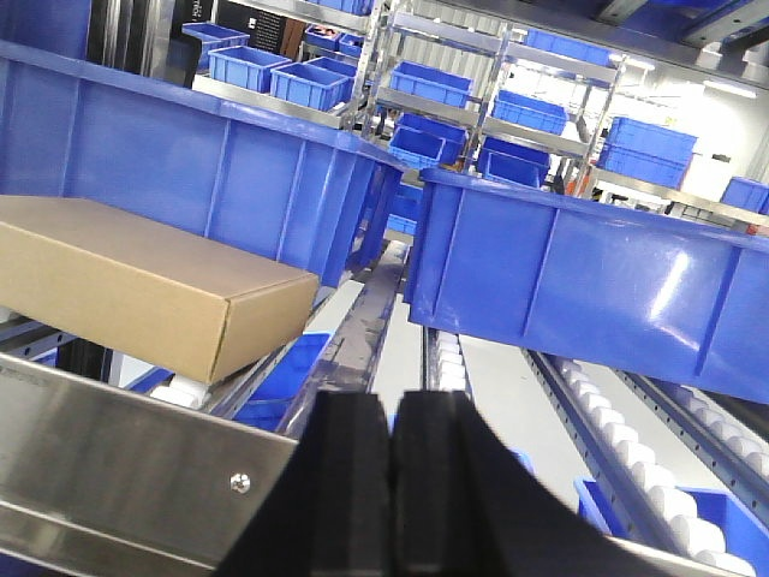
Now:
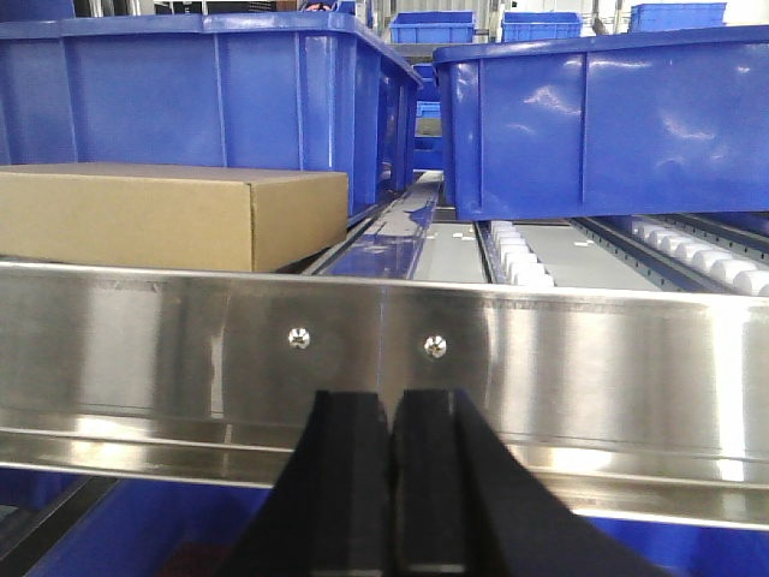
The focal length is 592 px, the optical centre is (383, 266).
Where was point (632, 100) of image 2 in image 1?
[587, 257]
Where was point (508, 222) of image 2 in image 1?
[455, 337]
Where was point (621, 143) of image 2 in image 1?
[569, 292]
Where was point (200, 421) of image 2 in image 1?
[127, 533]
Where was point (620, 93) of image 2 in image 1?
[578, 248]
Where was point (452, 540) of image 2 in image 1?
on the gripper
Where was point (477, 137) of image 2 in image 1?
[444, 252]
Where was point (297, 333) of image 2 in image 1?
[239, 478]
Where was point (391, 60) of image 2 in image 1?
[383, 163]
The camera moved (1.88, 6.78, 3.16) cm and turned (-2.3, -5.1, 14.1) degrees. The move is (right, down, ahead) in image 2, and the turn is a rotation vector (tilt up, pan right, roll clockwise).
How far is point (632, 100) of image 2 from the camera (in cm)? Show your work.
Match in image 1: (587, 257)
Lens distortion: small
Corrected for the turn = (587, 257) rotated by (2.3, 5.1, -14.1) degrees = (636, 175)
Shift in y = 175 − 100 = 75 px
Pixels from centre = 175 − 266 = -91 px
Depth = (focal length × move down − pixels from centre × move ahead) ÷ shift = (592 × 6.78 − (-91) × 3.16) ÷ 75 = (4013.76 − (-287.56)) ÷ 75 = 4301.32 ÷ 75 = 57.4 cm
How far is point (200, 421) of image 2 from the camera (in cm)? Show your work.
Match in image 1: (127, 533)
Lens distortion: small
Corrected for the turn = (127, 533) rotated by (2.3, 5.1, -14.1) degrees = (256, 543)
Shift in y = 543 − 421 = 122 px
Pixels from centre = 543 − 266 = 277 px
Depth = (focal length × move down − pixels from centre × move ahead) ÷ shift = (592 × 6.78 − 277 × 3.16) ÷ 122 = (4013.76 − 875.32) ÷ 122 = 3138.44 ÷ 122 = 25.7 cm
